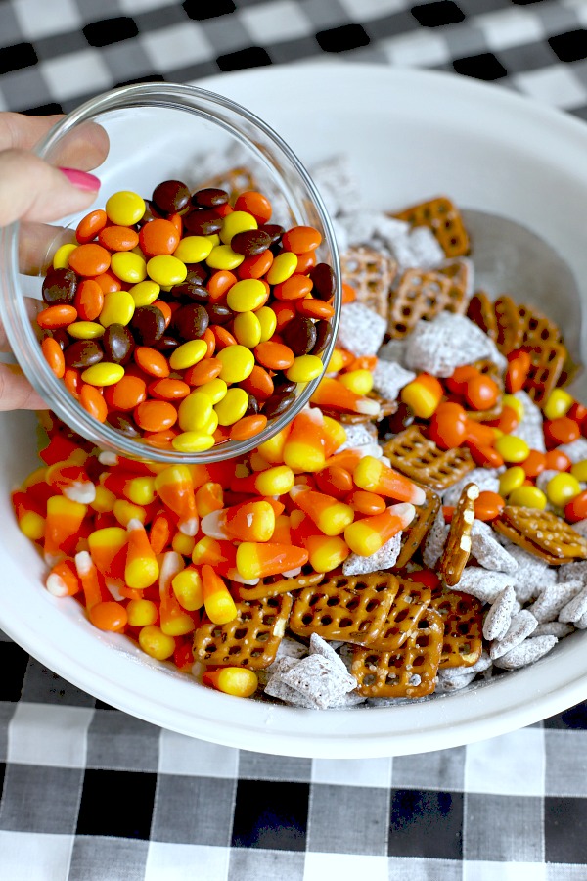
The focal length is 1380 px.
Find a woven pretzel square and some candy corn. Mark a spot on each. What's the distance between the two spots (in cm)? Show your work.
Woven pretzel square: pixel (345, 608), depth ≈ 36.5 cm
Candy corn: pixel (386, 482), depth ≈ 37.1 cm
Difference across the image ≈ 3.5 cm
Depth difference = 37.1 - 36.5 = 0.6 cm
Total distance = √(difference across the image² + depth difference²) = √(3.5² + 0.6²) = 3.6 cm
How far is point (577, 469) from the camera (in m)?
0.411
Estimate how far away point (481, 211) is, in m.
0.447
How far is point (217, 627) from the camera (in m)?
0.364
